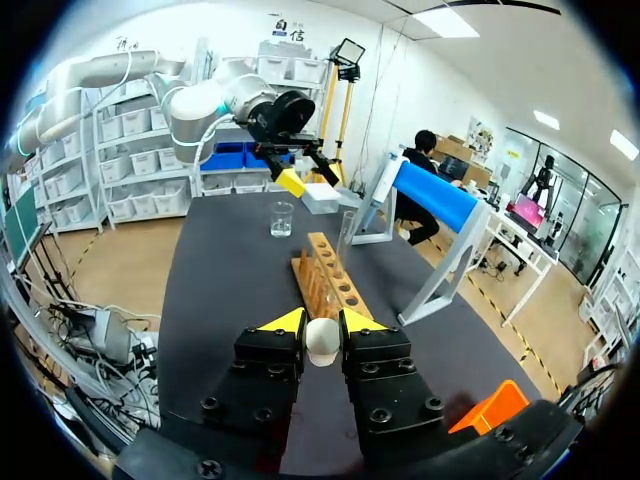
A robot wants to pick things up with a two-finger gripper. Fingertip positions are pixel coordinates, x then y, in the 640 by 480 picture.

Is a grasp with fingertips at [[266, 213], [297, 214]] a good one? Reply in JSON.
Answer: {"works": true}

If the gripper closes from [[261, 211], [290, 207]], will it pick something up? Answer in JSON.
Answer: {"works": false, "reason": "slips"}

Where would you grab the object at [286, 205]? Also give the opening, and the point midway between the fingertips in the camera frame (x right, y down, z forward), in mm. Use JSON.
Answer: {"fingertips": [[267, 216], [295, 217]], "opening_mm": 79, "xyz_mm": [-118, -50, 576]}

